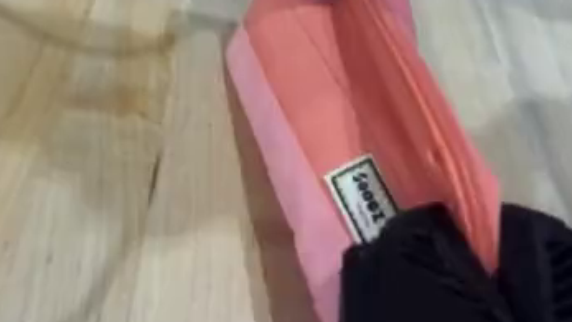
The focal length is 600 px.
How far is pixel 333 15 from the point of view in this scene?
265 mm

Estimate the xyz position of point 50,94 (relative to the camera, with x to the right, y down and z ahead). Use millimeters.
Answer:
(-110, -31, 290)

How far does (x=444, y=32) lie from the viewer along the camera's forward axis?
0.430 metres

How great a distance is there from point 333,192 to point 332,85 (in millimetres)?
46

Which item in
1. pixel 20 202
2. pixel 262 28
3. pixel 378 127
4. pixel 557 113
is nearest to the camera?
pixel 378 127

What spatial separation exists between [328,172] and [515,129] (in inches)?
8.12

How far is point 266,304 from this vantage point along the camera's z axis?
25.6cm

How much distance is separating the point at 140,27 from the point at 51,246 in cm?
14.2

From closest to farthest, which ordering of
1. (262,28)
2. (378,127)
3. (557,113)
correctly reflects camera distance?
(378,127) < (262,28) < (557,113)

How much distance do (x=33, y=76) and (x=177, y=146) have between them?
0.244ft

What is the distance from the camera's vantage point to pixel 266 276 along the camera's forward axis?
0.868ft

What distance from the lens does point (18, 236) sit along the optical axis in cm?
24.4

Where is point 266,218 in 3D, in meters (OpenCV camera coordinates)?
(-0.009, 0.027, 0.283)

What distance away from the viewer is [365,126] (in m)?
0.230

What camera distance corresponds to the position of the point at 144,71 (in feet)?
1.043

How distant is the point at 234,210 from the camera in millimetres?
281

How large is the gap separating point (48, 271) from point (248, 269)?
0.079m

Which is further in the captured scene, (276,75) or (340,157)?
(276,75)

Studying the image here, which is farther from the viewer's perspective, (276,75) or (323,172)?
(276,75)

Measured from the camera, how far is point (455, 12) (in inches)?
17.83

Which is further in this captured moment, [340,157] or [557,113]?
[557,113]

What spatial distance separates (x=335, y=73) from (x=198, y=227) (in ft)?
0.299

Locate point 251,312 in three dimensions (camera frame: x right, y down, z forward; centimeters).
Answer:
(-1.4, 6.4, 25.2)
